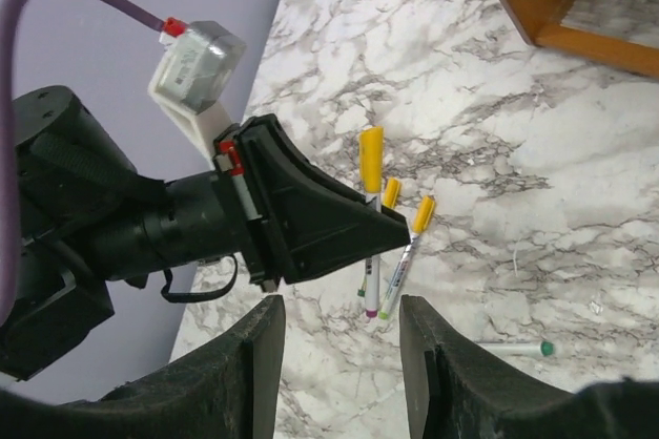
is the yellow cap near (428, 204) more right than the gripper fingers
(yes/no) yes
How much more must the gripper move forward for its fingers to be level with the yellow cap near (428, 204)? about 26.7 cm
